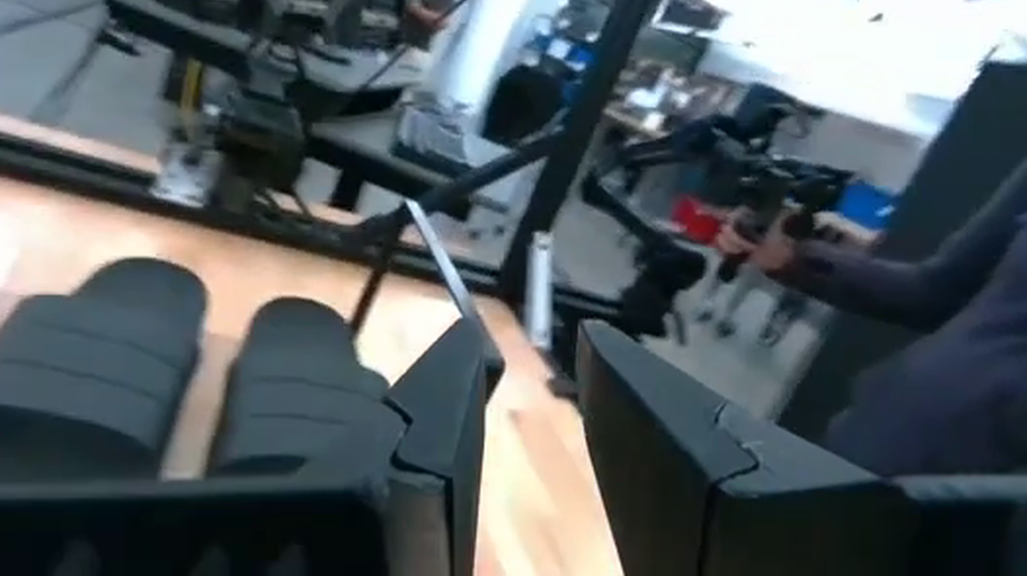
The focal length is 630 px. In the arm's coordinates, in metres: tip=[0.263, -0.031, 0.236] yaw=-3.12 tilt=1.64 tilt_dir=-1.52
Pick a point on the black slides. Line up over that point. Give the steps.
Black slides: at (137, 383)
Spot straight below the gripper: below the picture
Error right in the picture ≈ -0.114 m
Error up in the picture ≈ 0.156 m
Picture right, in the arm's axes = (cos(yaw), sin(yaw)) = (cos(-3.12), sin(-3.12)) = (-1.000, -0.022)
Picture up, in the arm's axes = (-sin(yaw), cos(yaw)) = (0.022, -1.000)
Move = error right × picture right + error up × picture up = -0.114 × (-1.000, -0.022) + 0.156 × (0.022, -1.000) = (0.117, -0.153) m
Goal = tip + move = (0.263, -0.031) + (0.117, -0.153) = (0.380, -0.184) m
Length of the move = √(0.117² + (-0.153)²) = 0.193 m
Already lined up (within 0.02 m)? 0.193 ≥ 0.02, so no
